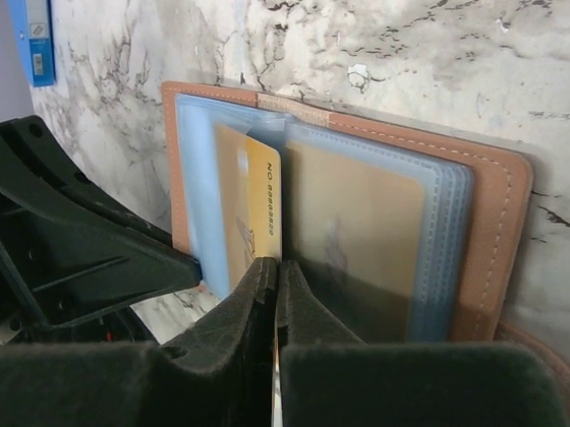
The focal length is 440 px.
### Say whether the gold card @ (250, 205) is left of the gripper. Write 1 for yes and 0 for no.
1

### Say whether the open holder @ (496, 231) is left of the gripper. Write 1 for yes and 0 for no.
0

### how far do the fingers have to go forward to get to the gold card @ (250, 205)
0.024 m.

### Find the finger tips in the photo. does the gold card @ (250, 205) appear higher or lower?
Higher.

